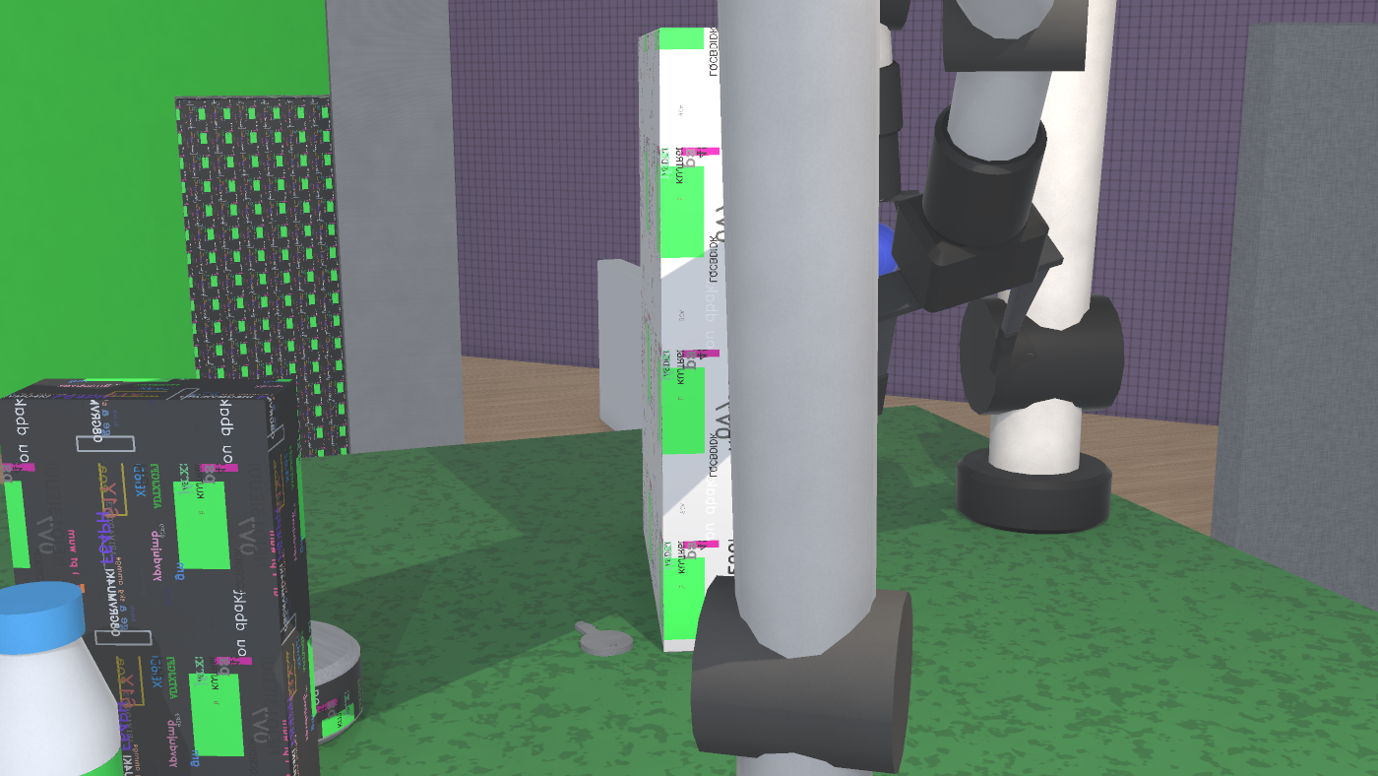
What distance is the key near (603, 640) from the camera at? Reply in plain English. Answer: The camera sees the key near (603, 640) at a depth of 76.4cm.
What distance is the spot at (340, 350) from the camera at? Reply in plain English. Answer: The camera sees the spot at (340, 350) at a depth of 333.9cm.
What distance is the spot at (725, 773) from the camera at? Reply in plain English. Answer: The camera sees the spot at (725, 773) at a depth of 62.6cm.
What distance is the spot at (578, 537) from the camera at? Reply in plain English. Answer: The camera sees the spot at (578, 537) at a depth of 94.3cm.
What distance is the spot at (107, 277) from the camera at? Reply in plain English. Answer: The camera sees the spot at (107, 277) at a depth of 390.2cm.
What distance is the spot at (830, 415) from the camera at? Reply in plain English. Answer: The camera sees the spot at (830, 415) at a depth of 38.4cm.
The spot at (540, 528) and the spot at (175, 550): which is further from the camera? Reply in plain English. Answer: Of the spot at (540, 528) and the spot at (175, 550), the camera is farther from the spot at (540, 528).
